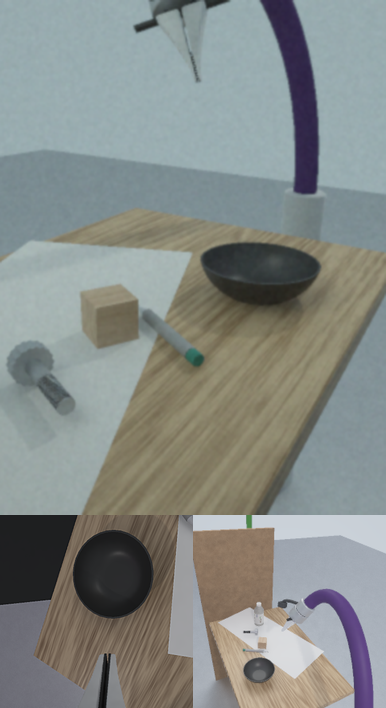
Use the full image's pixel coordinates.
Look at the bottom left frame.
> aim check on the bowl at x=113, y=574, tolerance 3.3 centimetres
no
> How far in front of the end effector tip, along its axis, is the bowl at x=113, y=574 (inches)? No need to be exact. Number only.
11
